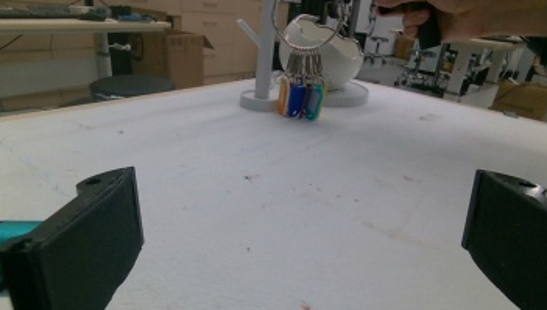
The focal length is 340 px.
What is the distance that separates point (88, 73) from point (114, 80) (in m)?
0.791

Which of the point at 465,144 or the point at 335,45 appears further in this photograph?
the point at 335,45

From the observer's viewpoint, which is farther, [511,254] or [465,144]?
[465,144]

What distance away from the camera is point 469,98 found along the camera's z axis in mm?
2349

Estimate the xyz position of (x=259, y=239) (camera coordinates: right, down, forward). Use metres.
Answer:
(-0.009, 0.053, 0.210)

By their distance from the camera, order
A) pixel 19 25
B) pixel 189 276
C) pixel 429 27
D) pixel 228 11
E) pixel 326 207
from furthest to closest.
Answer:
pixel 228 11, pixel 19 25, pixel 429 27, pixel 326 207, pixel 189 276

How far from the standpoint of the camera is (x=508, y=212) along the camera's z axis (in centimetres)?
8.0

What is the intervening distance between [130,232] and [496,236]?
0.298 ft

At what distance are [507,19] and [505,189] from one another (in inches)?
13.93

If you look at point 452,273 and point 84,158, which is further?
point 84,158

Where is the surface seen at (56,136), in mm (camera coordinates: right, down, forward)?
(-209, -18, 322)

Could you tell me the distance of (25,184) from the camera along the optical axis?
24.0 cm

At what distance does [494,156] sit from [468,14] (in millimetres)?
160

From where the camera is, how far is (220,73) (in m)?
3.184

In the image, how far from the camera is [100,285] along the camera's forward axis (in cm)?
6.7

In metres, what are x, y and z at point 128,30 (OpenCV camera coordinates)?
(-0.660, -0.567, 1.536)

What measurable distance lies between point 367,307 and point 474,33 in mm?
339

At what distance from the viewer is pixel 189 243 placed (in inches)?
7.84

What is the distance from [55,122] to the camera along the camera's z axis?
354mm

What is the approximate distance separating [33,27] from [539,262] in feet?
5.149

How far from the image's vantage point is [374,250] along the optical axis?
0.690 feet

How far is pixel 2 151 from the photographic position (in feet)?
0.926

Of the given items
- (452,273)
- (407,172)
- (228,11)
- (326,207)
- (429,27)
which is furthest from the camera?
(228,11)
